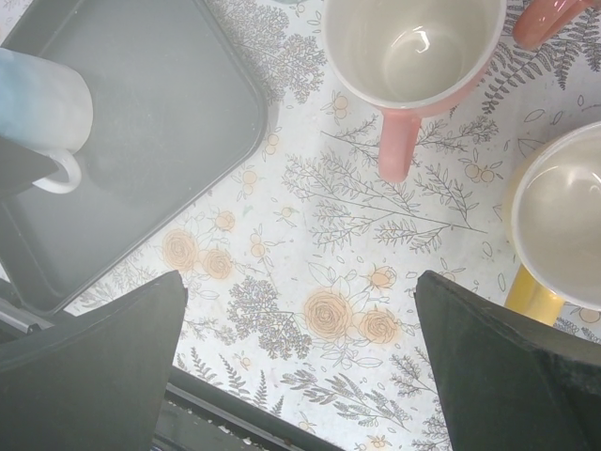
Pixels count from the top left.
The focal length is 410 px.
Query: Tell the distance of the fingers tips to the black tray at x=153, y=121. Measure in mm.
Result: 275
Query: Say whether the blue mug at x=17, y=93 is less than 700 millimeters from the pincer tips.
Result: Yes
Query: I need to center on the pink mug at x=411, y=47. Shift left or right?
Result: right
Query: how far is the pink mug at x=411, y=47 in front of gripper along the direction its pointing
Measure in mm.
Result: 193
